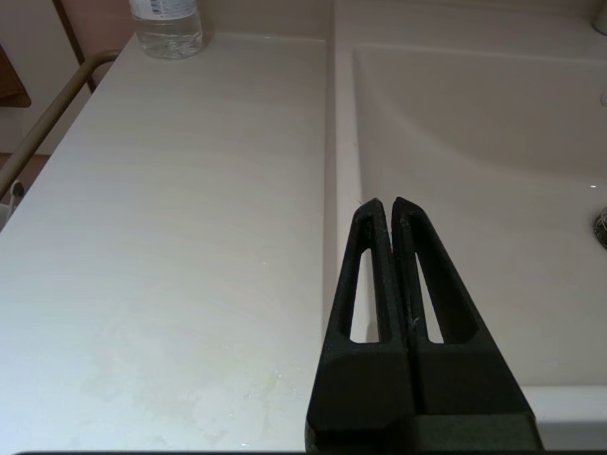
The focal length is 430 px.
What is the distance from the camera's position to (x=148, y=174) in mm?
351

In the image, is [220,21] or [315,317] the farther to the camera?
[220,21]

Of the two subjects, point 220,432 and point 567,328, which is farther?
point 567,328

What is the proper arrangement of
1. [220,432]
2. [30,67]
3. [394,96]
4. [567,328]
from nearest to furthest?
[220,432] < [567,328] < [394,96] < [30,67]

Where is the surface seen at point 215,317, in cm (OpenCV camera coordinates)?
(-5.3, 5.5, 26.5)

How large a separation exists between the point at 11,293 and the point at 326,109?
274mm

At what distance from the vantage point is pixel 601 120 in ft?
1.354

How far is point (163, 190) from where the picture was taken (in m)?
0.339

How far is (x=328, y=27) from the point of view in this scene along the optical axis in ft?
1.577

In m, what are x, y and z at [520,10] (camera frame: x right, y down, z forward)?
(0.245, -0.246, 0.459)

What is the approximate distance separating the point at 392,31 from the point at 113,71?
11.12 inches

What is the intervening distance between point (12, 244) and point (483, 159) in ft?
1.382

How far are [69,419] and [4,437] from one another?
0.093 ft

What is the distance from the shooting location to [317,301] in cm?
27.3

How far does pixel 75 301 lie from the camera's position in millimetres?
274

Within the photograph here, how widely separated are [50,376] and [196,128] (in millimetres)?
229

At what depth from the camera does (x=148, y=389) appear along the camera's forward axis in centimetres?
23.6

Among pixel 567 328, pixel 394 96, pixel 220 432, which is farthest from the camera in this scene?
pixel 394 96

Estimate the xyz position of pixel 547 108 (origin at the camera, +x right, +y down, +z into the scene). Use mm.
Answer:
(250, -122, 412)

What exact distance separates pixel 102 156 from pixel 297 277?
0.199 m

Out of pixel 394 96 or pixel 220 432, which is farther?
pixel 394 96

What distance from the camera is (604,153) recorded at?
1.411 ft

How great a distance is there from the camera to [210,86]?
0.442 metres
